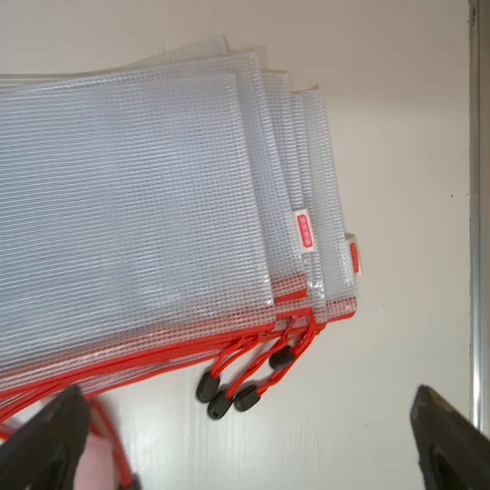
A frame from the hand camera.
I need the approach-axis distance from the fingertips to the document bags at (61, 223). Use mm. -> ~130 millimetres
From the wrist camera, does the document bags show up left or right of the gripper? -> left
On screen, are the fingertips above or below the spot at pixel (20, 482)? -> above
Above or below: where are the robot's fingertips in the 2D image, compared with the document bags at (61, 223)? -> below
